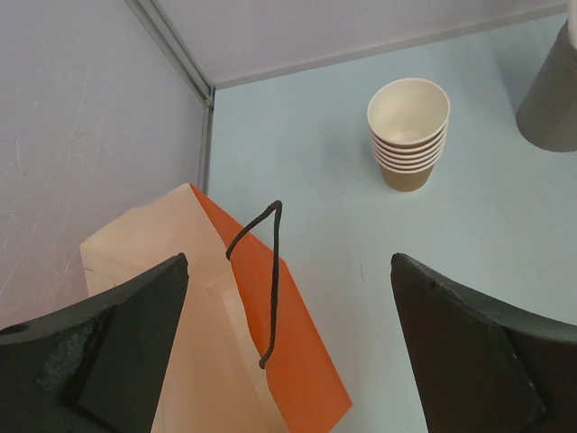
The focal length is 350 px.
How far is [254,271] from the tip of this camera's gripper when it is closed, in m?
0.159

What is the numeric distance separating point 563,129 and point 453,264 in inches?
8.62

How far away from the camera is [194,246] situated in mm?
382

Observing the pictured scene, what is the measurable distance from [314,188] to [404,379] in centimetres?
29.5

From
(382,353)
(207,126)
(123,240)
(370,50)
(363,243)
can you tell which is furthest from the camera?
(207,126)

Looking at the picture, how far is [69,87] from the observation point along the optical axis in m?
0.401

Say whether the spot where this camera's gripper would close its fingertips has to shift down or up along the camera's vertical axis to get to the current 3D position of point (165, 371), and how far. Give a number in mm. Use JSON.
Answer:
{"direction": "down", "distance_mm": 37}

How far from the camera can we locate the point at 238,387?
1.410ft

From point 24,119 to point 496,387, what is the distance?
42.9cm

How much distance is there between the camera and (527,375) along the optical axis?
0.209ft

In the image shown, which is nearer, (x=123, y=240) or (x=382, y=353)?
(x=123, y=240)

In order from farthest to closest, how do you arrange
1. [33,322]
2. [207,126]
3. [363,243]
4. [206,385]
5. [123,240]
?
[207,126]
[363,243]
[206,385]
[123,240]
[33,322]

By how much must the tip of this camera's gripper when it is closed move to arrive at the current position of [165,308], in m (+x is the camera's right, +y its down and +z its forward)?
(-0.043, 0.014, -0.025)

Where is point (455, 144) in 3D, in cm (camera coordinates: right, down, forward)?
(24.4, -11.1, 52.0)

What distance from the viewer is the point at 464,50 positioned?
57.8 centimetres

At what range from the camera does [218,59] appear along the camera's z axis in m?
0.662

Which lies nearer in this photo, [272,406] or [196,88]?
[272,406]

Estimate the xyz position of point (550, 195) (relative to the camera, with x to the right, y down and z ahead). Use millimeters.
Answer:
(342, -32, 461)

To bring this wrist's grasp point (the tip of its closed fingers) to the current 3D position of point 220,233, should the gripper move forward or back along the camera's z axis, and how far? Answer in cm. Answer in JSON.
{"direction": "forward", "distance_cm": 12.6}

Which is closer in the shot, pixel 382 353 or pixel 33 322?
pixel 33 322

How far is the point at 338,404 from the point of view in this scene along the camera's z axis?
368 mm

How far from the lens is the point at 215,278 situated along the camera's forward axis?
48.7 cm

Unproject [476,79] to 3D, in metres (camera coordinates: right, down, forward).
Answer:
(0.292, -0.220, 0.552)

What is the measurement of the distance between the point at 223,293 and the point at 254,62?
43.7cm

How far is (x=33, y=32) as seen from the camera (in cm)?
36.4

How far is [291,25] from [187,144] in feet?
0.908

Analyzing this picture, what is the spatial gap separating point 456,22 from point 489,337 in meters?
0.681
